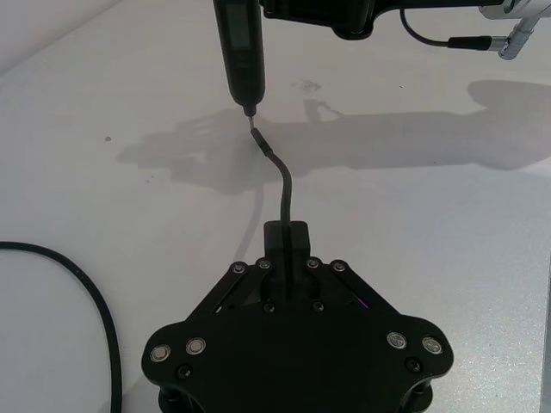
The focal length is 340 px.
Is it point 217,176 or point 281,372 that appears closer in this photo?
point 281,372

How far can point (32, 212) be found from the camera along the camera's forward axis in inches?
9.75

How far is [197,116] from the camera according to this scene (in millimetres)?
334

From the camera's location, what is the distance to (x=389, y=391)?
0.290ft

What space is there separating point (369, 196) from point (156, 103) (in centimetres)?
23.3

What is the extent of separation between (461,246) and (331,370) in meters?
0.189

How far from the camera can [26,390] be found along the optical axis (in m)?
0.175

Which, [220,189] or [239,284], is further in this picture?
[220,189]

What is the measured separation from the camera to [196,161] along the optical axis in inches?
11.47

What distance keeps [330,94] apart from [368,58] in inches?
3.62

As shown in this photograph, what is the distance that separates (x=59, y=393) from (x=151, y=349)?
4.62 inches

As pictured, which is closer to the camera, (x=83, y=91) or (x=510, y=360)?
(x=510, y=360)

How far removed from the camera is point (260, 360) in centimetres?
9.7

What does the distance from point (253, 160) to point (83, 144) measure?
15.2 cm

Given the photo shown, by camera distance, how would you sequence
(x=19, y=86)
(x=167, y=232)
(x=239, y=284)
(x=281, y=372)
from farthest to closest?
(x=19, y=86) → (x=167, y=232) → (x=239, y=284) → (x=281, y=372)

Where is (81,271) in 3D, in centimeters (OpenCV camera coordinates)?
(-12.4, 4.1, 21.6)

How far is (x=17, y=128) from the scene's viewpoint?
30.8 centimetres

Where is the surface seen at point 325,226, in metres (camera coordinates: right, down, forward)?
(0.037, 0.014, 0.249)

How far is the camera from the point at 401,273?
0.226 meters

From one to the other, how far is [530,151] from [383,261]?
0.189 metres

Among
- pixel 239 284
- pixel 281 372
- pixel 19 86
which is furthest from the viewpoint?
pixel 19 86

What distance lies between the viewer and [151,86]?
1.206ft

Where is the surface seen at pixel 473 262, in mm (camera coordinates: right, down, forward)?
(138, 38, 233)
